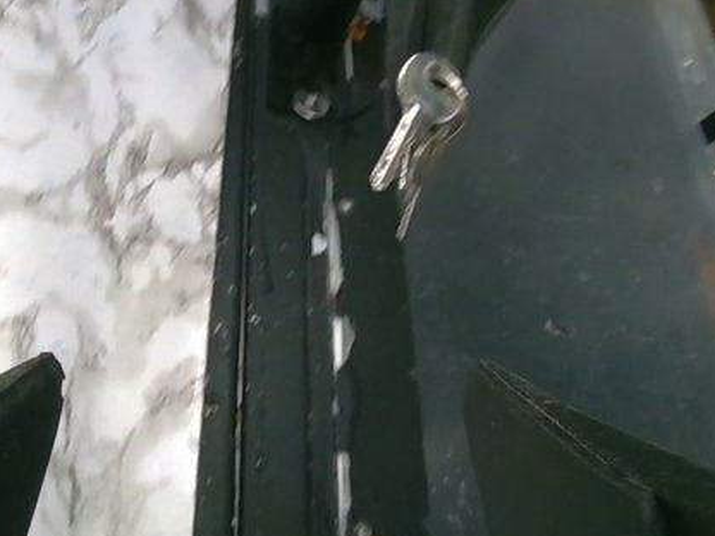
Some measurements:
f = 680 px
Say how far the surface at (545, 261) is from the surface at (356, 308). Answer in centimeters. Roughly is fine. approx. 19 centimeters
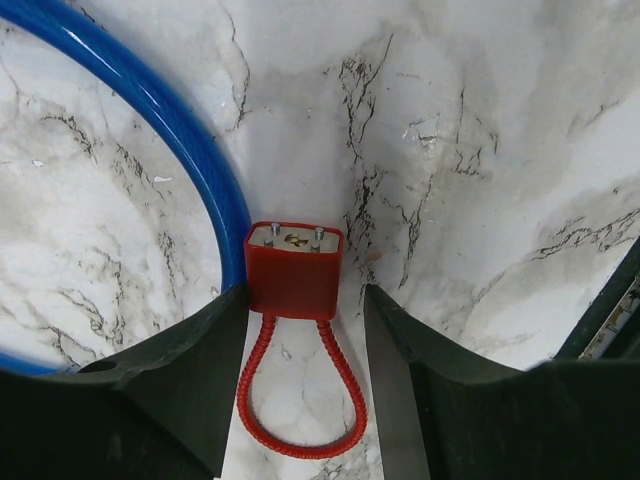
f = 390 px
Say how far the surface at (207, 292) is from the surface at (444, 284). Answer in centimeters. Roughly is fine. approx. 10 centimeters
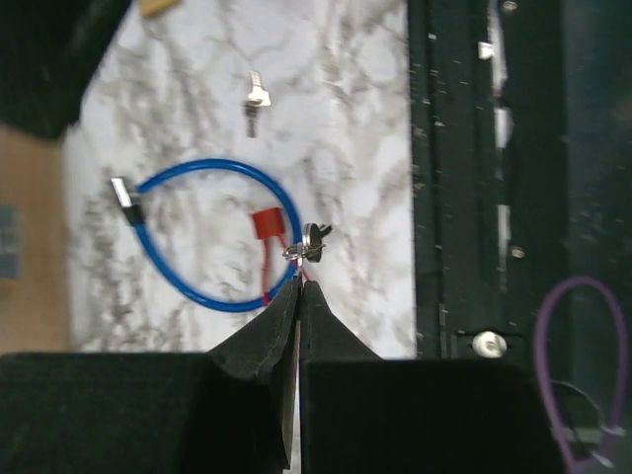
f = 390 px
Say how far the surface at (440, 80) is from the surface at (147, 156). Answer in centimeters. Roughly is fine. approx. 36 centimeters
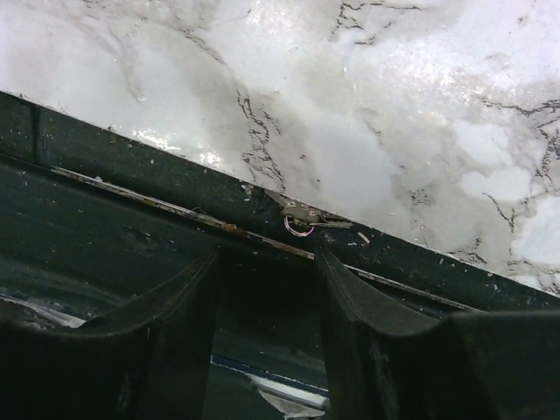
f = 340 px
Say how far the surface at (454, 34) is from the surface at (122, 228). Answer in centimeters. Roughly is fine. approx. 15 centimeters
